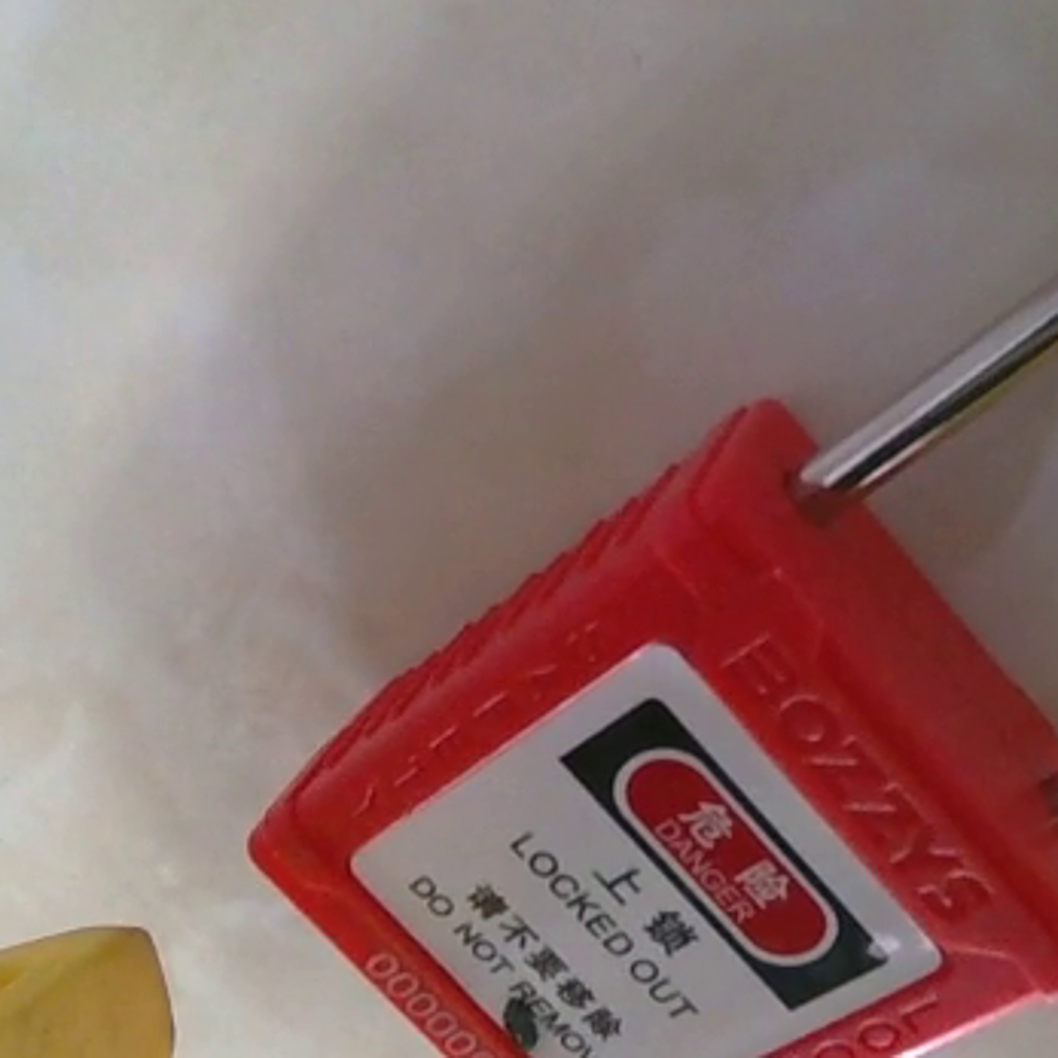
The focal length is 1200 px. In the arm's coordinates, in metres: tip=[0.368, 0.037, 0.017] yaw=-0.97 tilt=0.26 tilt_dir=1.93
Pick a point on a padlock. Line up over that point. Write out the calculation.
Padlock: at (690, 913)
Going straight down, the gripper lands at: (691, 987)
Error right in the image ≈ 0.003 m
Error up in the image ≈ 0.017 m
Image right, in the arm's axes = (cos(yaw), sin(yaw)) = (cos(-0.97), sin(-0.97)) = (0.565, -0.825)
Image up, in the arm's axes = (-sin(yaw), cos(yaw)) = (0.825, 0.565)
Move = error right · image right + error up · image up = 0.003 · (0.565, -0.825) + 0.017 · (0.825, 0.565) = (0.016, 0.007) m
Goal = tip + move = (0.368, 0.037) + (0.016, 0.007) = (0.384, 0.044) m
Distance to move = √(0.016² + 0.007²) = 0.017 m
Lined up to begin with (within 0.02 m)? 0.017 < 0.02, so yes
